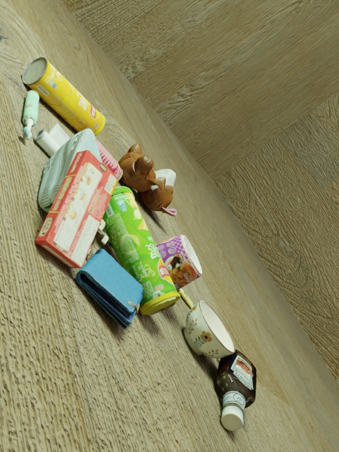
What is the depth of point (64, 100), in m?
1.244
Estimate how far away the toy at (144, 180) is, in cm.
145.5
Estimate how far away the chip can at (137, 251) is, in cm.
97.2
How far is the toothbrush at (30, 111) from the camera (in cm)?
105.8
